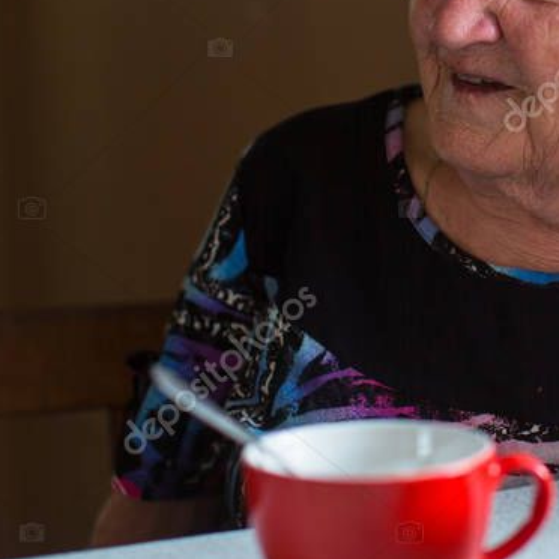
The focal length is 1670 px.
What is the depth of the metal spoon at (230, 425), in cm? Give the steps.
Edge pixels: (150, 368), (294, 475)
Real span parallel to the image plane ≈ 9.1 cm
Span in pixels = √((294 - 150)² + (475 - 368)²) = 179 px
Distance = focal length × real span / span in pixels = 1670 × 9.1 / 179 = 84.9 cm
